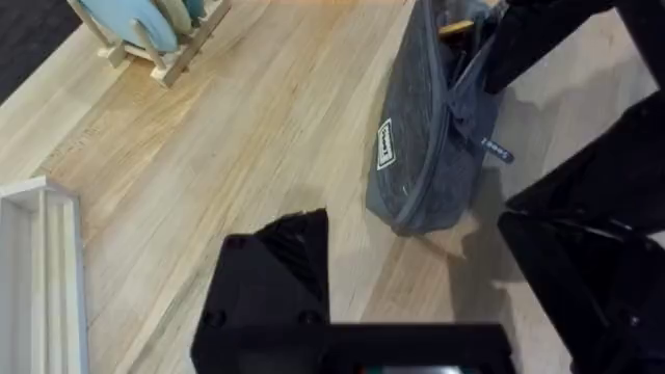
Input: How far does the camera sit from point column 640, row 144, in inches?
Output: It's about 6.8 in away.
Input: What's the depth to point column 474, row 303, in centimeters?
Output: 28.4 cm from the camera.
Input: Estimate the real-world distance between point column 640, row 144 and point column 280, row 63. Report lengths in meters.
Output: Estimated: 0.307 m.
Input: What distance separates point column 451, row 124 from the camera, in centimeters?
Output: Roughly 24.8 cm from the viewpoint.
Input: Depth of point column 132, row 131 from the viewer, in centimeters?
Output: The camera is 35.8 cm from point column 132, row 131.
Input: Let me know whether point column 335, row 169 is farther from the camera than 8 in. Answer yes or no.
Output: yes
